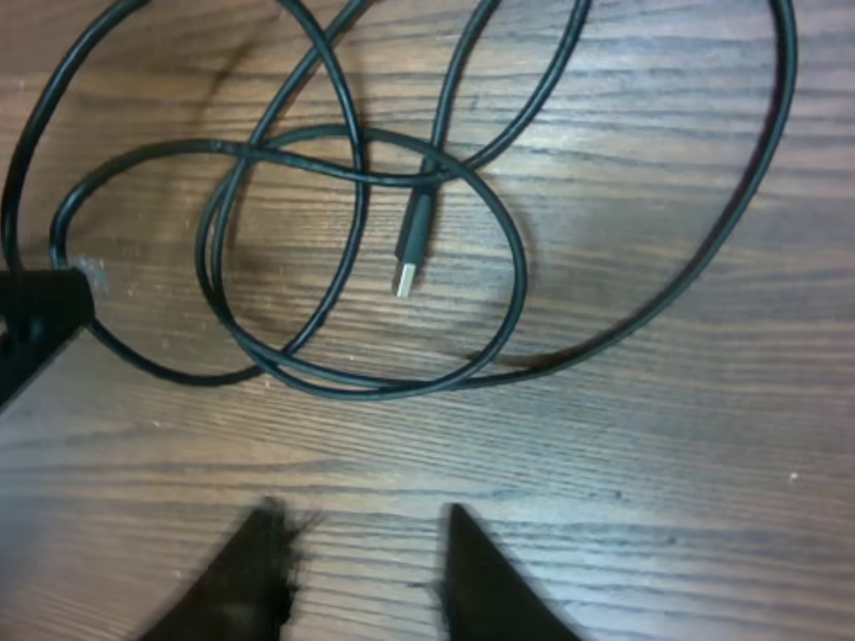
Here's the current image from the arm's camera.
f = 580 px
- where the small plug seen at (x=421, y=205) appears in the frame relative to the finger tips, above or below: above
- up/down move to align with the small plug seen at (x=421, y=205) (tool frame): up 0.9 inches
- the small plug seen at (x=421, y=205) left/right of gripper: right
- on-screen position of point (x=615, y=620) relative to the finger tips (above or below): below
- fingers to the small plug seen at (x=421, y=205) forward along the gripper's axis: 4.9 inches
